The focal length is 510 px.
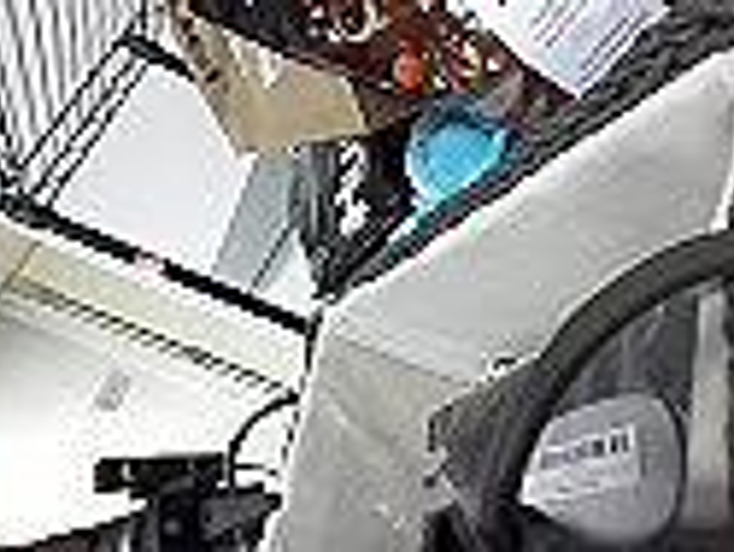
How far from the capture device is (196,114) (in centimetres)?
94.2

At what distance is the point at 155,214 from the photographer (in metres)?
1.250

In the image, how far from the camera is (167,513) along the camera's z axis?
0.390 metres

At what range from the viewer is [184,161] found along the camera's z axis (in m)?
1.056

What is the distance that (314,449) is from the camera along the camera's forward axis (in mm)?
368

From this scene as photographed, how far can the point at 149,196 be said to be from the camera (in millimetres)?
1191
